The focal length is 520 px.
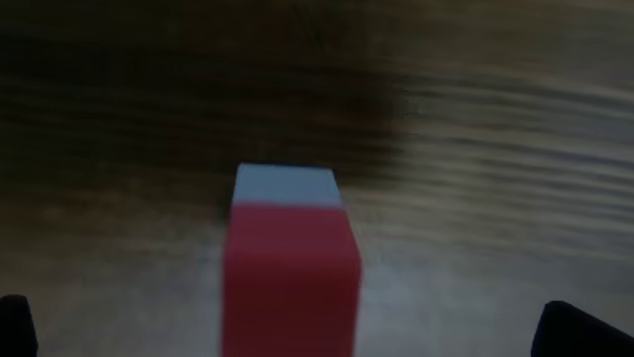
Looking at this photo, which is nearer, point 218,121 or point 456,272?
point 218,121

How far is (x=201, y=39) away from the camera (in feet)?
0.431

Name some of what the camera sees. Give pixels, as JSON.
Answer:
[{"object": "red cube", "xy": [288, 288]}]

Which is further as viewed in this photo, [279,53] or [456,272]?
[456,272]

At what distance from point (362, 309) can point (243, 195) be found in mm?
62

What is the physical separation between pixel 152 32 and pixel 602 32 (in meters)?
0.119

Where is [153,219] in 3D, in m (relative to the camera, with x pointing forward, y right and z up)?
(0.147, -0.047, -0.012)

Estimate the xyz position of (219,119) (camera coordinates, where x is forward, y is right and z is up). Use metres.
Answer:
(0.139, -0.026, 0.016)

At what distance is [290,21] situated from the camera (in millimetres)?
132

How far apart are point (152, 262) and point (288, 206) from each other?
0.057 m

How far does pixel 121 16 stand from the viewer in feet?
0.418

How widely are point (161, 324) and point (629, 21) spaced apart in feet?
0.515

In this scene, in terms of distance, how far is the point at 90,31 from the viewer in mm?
128

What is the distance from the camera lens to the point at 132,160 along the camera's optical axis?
0.140 m

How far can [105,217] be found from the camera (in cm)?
14.5

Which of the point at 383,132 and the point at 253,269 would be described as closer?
the point at 253,269

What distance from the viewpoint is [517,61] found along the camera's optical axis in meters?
0.142

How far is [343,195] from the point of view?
0.492ft
